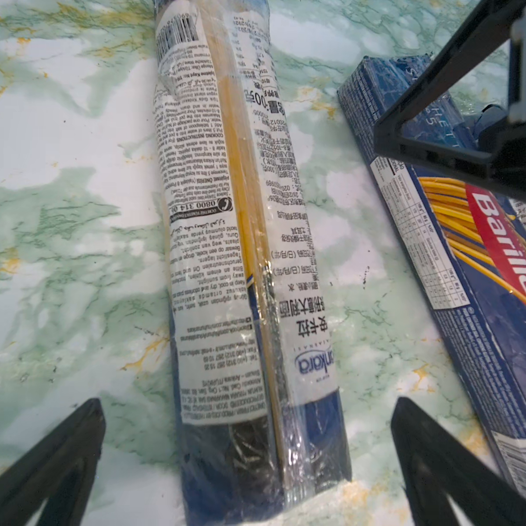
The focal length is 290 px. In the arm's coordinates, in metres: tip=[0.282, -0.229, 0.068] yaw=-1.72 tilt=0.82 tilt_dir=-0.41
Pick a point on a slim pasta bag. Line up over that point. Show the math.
Slim pasta bag: pixel (261, 428)
Spot straight below the gripper: (225, 400)
Offset right in the picture ~ 0.015 m
Offset up in the picture ~ -0.010 m
Picture right, in the arm's axes = (cos(yaw), sin(yaw)) = (cos(-1.72), sin(-1.72)) = (-0.149, -0.989)
Picture up, in the arm's axes = (-sin(yaw), cos(yaw)) = (0.989, -0.149)
Move = offset right * picture right + offset up * picture up = 0.015 * (-0.149, -0.989) + (-0.010) * (0.989, -0.149) = (-0.012, -0.013) m
New position = tip + move = (0.282, -0.229) + (-0.012, -0.013) = (0.270, -0.242) m
Distance to move = sqrt((-0.012)**2 + (-0.013)**2) = 0.018 m
Lined up before the move (within 0.02 m)? 0.018 < 0.02, so yes
